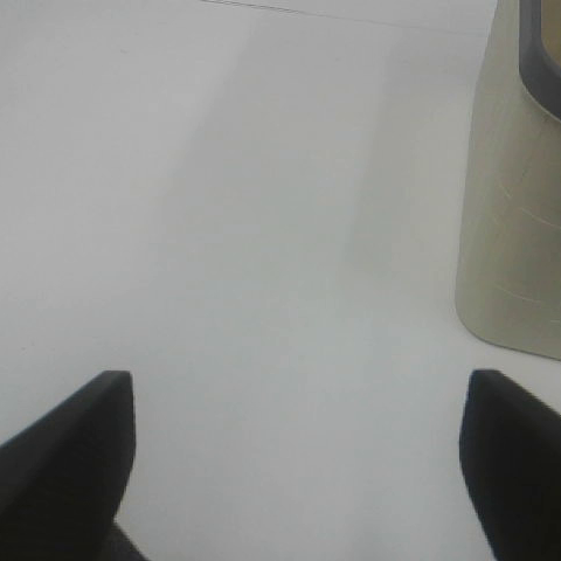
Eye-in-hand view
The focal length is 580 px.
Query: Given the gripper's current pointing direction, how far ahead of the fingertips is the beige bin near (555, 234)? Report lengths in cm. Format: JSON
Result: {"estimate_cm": 17.9}
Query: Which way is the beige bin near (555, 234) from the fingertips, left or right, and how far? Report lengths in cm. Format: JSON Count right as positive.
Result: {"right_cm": 13.4}
